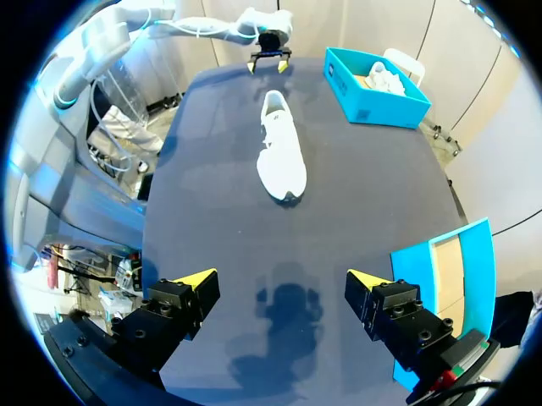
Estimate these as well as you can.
Report the depth value at the shoe at (281, 168).

0.36 m.

Planning a pinch grasp on the shoe at (281, 168): how wide is it?

0.08 m.

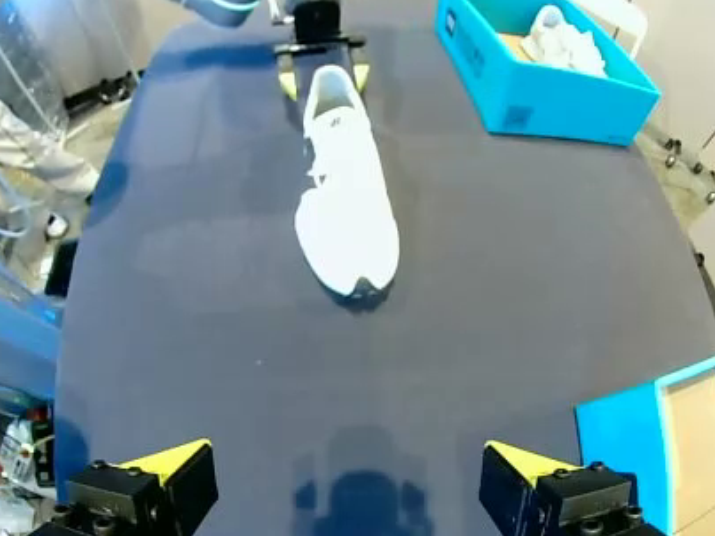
Report the depth value at the shoebox at (527, 98).

0.43 m.

